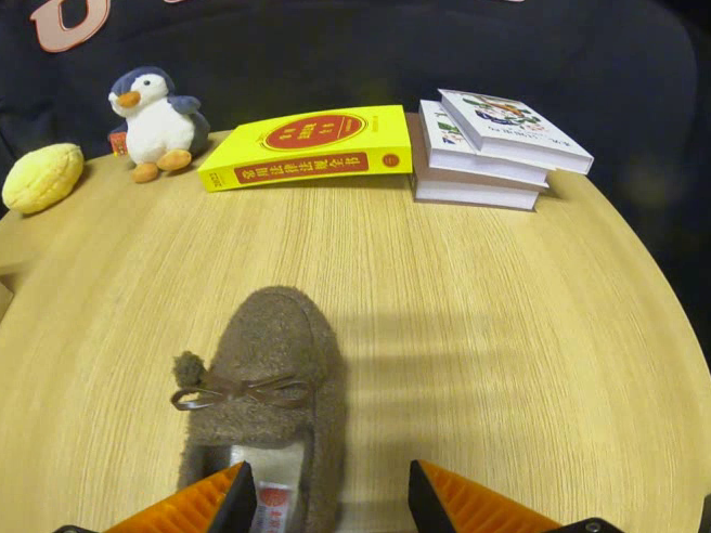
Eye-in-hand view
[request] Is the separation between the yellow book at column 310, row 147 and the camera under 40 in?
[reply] yes
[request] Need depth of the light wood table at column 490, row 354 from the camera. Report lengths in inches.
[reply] 9.7 in
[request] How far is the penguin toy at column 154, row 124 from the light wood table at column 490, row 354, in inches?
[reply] 21.5 in
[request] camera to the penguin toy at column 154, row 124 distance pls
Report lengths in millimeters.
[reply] 434 mm
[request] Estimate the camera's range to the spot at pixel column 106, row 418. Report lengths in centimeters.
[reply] 20.5 cm
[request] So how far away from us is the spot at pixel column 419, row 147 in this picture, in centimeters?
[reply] 41.3 cm
